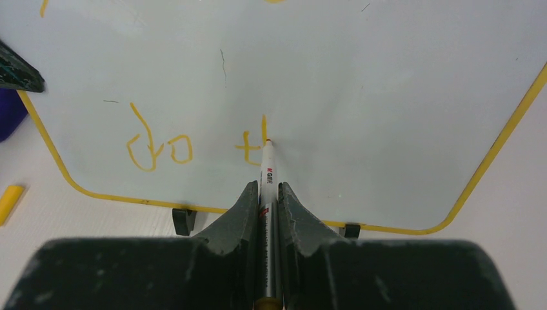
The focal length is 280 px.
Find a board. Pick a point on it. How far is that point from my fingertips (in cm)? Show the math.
Where the fingertips would meet: pixel (269, 187), depth: about 15.0 cm
Board: pixel (380, 85), depth: about 18.2 cm
Ahead = object depth - fingertip depth = 18.2 - 15.0 = 3.2 cm
Right of the fingertips: about 7.3 cm
Down from the fingertips: about -6.3 cm
Total distance = sqrt(ahead^2 + right^2 + down^2) = sqrt(3.2^2 + 7.3^2 + (-6.3)^2) = 10.2 cm
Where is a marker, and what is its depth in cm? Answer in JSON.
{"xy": [268, 294], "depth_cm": 8.0}
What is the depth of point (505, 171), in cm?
30.6
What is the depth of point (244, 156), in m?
0.227
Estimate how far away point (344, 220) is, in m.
0.257
